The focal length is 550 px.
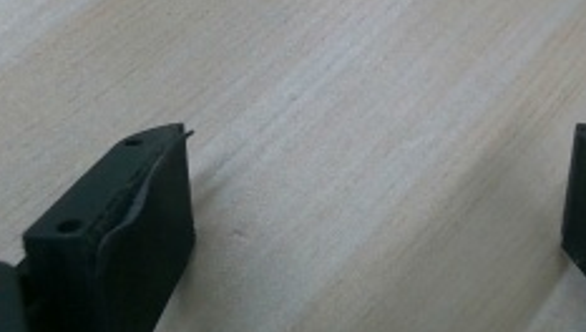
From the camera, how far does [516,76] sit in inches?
4.89

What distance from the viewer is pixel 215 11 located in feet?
0.435

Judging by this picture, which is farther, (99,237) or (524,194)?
(524,194)

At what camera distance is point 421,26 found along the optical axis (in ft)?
0.425

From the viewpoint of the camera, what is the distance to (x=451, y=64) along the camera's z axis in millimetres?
126

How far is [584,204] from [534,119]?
0.139 ft

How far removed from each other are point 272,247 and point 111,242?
4.9cm

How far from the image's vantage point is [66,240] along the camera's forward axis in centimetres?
6.5

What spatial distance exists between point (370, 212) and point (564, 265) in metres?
0.041

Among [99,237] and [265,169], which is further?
[265,169]

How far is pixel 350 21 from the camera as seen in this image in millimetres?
130

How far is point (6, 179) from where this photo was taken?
121 millimetres

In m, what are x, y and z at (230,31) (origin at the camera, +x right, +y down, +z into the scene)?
(-0.015, -0.032, 0.131)

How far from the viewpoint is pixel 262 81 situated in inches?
4.97

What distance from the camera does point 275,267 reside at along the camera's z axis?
0.372ft

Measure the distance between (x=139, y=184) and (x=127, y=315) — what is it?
0.057 feet

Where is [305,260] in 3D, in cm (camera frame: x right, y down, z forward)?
(0.3, 1.9, 11.4)

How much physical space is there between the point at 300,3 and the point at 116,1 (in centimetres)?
4.5

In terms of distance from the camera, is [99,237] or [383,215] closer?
[99,237]

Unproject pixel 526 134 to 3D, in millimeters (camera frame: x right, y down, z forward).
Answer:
(53, -7, 120)
